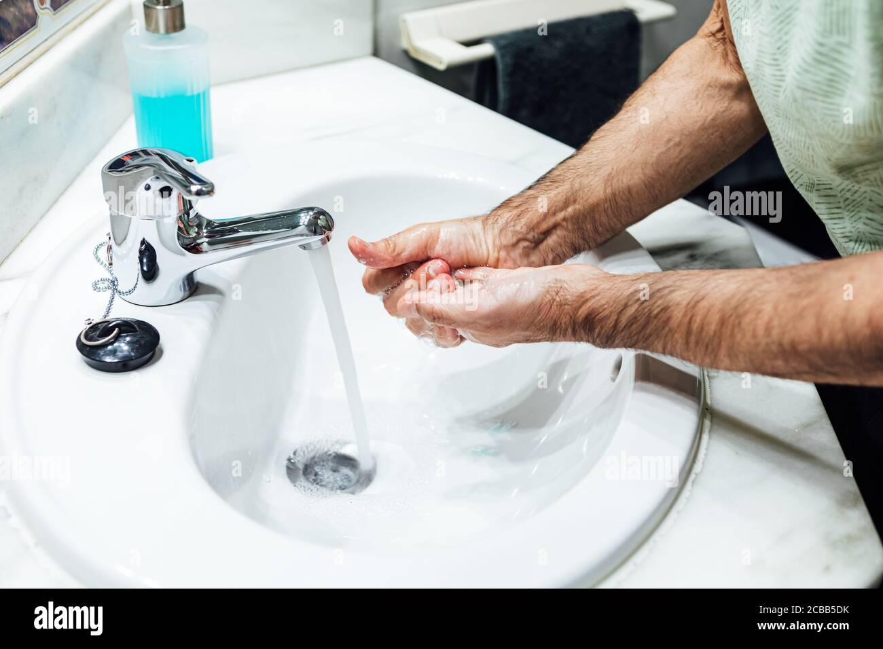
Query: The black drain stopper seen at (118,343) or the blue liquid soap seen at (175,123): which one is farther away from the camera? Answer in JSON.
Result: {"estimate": "blue liquid soap"}
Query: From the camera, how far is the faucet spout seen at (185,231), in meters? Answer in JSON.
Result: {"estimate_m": 0.775}
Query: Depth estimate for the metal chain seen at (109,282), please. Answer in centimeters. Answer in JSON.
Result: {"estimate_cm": 81.0}
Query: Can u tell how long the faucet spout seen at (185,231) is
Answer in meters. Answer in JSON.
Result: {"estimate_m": 0.137}
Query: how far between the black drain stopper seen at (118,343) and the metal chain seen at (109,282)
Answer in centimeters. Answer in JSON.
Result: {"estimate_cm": 7.8}
